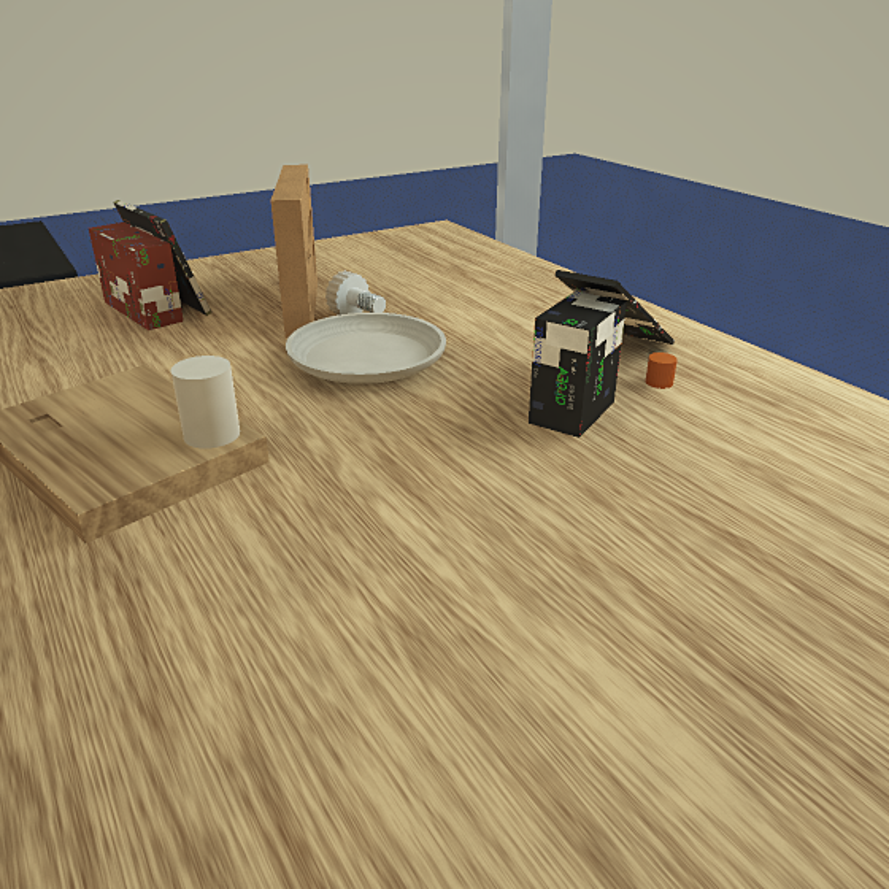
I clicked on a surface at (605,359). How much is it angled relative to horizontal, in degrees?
90

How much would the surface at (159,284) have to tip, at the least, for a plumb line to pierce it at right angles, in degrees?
90

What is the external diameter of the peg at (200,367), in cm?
4.1

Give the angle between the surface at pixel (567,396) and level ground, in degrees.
90

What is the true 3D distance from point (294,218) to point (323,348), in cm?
12.7

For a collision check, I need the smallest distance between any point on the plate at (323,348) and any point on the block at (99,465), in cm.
10.3

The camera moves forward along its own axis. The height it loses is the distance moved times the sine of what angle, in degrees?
30

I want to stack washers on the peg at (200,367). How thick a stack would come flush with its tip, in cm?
5.6

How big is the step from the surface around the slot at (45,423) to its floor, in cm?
0.4

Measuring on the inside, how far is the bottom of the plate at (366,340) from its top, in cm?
1.5

